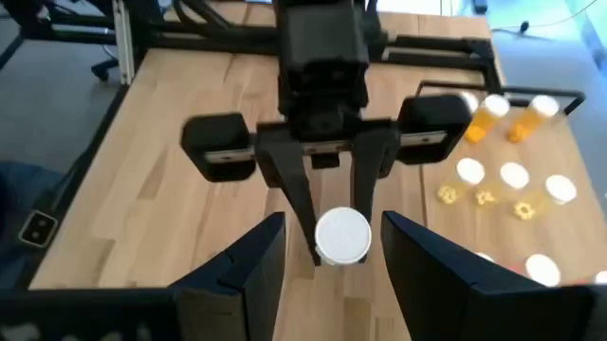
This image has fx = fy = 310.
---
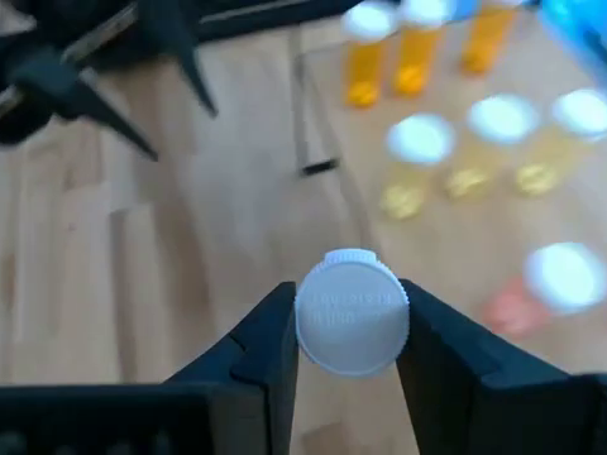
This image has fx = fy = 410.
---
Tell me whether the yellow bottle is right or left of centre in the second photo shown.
Right.
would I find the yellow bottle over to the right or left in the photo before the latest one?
Right.
